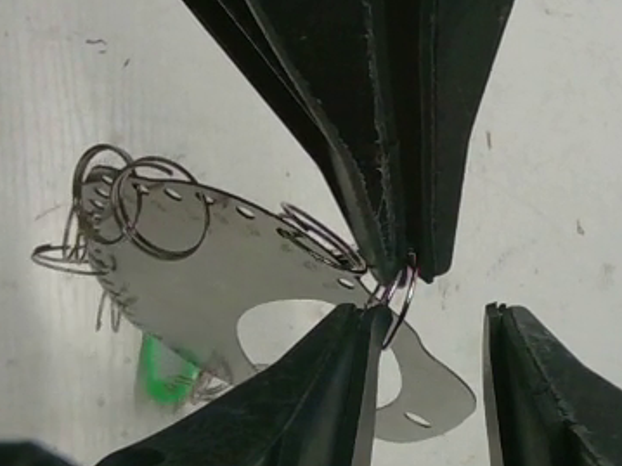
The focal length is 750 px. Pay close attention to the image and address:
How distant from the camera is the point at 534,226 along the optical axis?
18.84 inches

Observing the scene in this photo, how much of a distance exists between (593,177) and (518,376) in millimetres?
451

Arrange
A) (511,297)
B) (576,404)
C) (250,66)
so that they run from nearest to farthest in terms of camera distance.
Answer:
1. (576,404)
2. (250,66)
3. (511,297)

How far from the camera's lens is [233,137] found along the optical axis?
0.398 m

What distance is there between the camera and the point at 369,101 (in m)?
0.115

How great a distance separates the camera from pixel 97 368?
0.350 meters

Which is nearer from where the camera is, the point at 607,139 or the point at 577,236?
the point at 577,236

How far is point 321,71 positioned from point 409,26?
1.5cm

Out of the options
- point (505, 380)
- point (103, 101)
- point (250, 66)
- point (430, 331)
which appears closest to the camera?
point (505, 380)

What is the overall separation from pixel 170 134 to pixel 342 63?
28.6cm

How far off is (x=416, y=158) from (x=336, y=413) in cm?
4.5

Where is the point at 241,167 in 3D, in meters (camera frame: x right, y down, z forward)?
(-0.033, -0.034, 0.398)

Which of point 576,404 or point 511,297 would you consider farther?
point 511,297

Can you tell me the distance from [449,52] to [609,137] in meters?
0.462

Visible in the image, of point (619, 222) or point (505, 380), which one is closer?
point (505, 380)

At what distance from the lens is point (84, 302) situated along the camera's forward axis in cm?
35.2

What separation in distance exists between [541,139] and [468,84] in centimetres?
40.1

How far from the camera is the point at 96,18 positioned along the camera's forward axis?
38.0 cm

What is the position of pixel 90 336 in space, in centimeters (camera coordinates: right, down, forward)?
(-9.4, 4.5, 35.1)

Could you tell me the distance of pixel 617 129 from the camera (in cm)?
53.5

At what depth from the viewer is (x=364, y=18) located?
0.102 metres

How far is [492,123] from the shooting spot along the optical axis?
0.480 meters

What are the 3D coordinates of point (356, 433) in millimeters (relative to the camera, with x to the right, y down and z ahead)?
(8, 34, 129)
